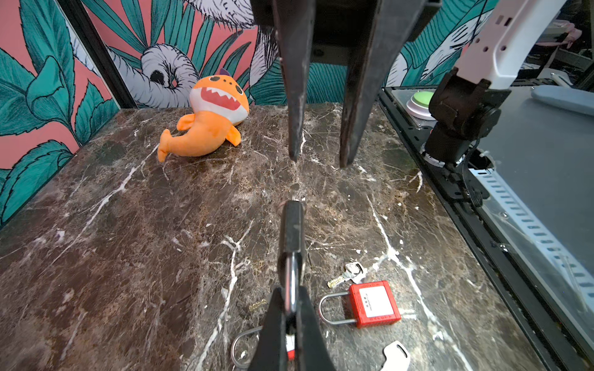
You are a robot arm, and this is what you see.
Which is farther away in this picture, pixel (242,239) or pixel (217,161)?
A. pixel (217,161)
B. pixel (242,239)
A
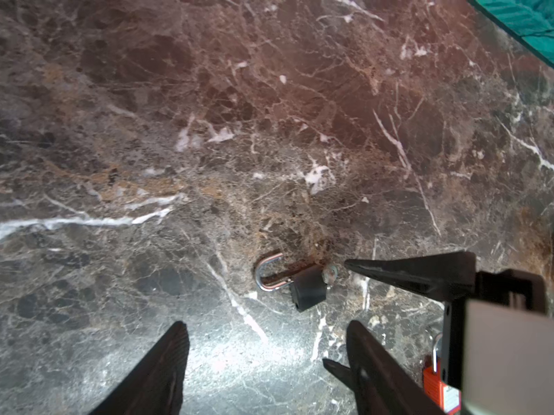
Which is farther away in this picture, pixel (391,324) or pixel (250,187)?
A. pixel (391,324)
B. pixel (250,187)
A
